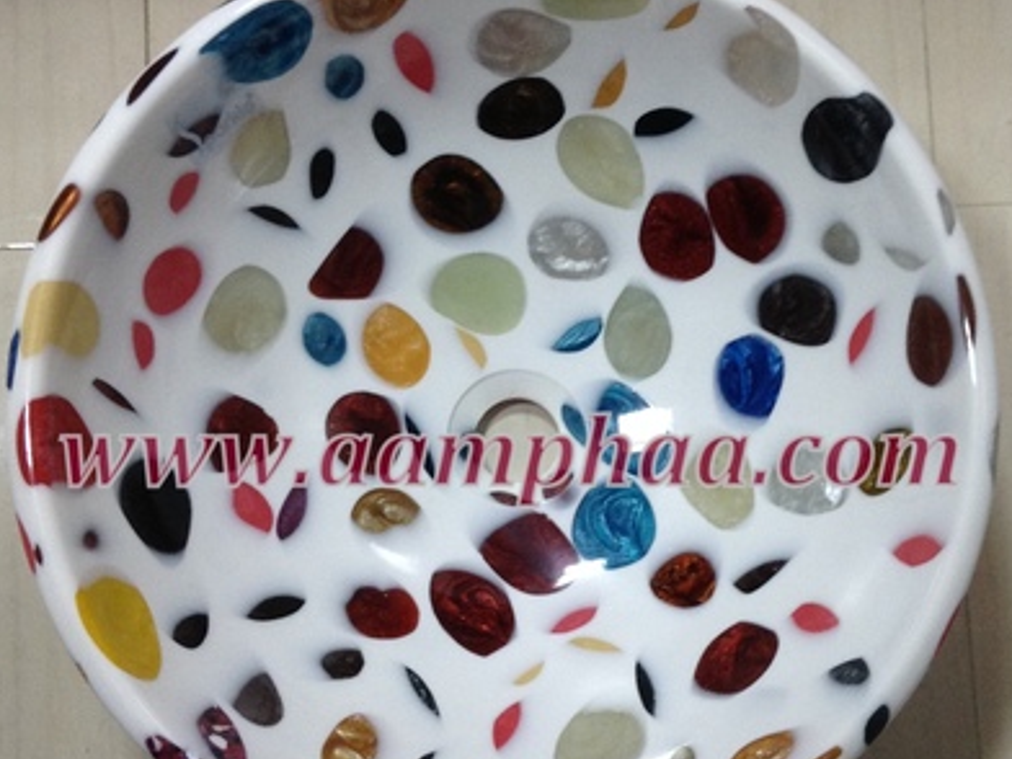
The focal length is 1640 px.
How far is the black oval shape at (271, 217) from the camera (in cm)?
74.3
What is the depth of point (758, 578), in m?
0.73
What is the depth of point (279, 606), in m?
0.73
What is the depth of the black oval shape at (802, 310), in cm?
74.3
